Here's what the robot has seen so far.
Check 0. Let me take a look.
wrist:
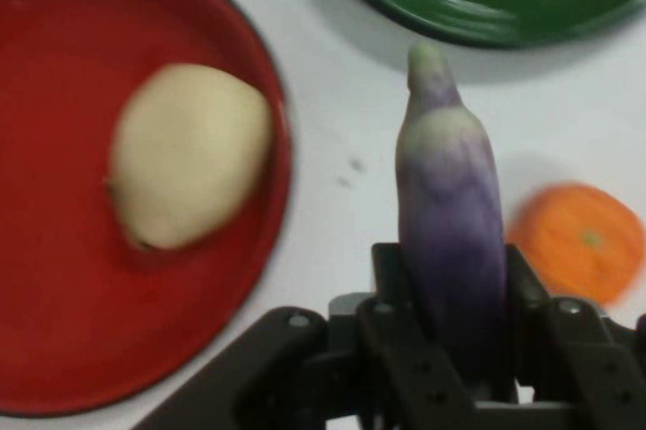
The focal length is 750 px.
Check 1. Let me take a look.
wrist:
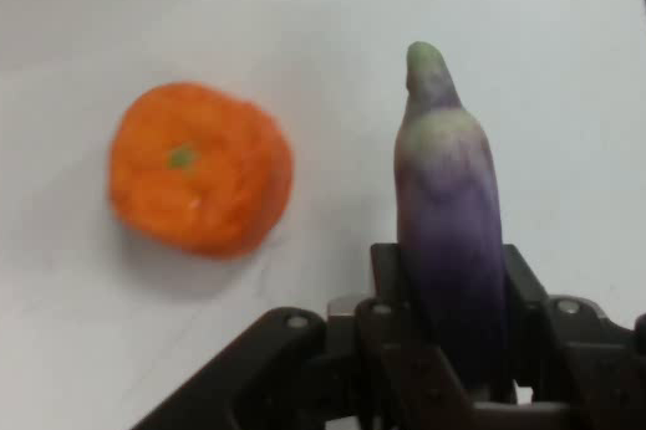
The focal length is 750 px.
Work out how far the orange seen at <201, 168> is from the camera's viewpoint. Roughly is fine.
9 in
